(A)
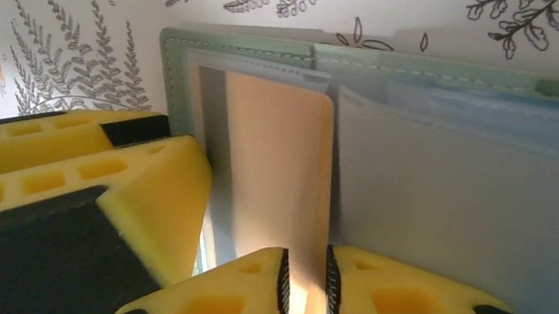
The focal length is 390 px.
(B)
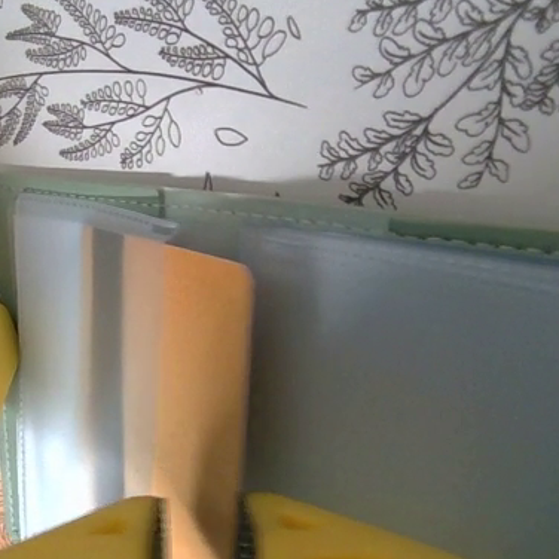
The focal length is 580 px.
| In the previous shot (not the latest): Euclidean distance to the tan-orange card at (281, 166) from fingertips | 25 mm. |
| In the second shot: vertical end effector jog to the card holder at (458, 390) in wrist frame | Up 25 mm. |
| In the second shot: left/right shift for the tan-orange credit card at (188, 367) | Left 2 mm. |
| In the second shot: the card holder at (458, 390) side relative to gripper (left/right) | Right. |
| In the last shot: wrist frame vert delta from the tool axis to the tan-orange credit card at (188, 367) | Up 19 mm. |
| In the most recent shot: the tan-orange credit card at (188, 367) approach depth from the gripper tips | 15 mm. |
